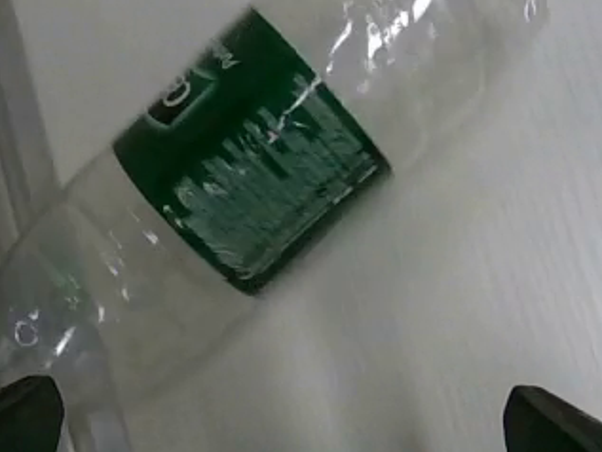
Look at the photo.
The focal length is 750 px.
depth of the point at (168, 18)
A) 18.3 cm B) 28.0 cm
B)
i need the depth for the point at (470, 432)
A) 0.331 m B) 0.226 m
B)
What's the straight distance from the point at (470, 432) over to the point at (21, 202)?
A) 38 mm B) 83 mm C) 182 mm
C)
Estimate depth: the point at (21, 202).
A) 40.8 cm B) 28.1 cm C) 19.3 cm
B)
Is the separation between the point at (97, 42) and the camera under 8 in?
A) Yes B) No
B)
